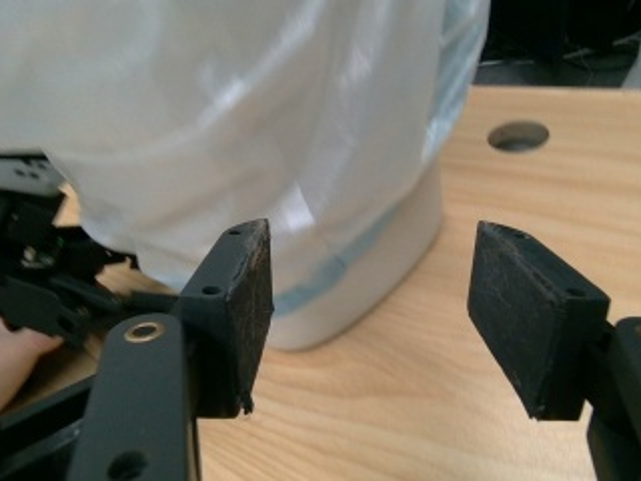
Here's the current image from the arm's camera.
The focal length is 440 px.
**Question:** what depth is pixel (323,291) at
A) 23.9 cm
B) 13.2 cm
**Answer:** A) 23.9 cm

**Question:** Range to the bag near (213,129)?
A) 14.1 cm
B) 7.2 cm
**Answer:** A) 14.1 cm

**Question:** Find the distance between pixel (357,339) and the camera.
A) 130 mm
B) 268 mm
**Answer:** B) 268 mm

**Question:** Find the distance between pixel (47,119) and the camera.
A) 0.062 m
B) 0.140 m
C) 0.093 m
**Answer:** B) 0.140 m

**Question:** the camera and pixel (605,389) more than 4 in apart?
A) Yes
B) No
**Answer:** B) No

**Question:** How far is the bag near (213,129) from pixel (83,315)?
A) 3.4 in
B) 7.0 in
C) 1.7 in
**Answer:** B) 7.0 in

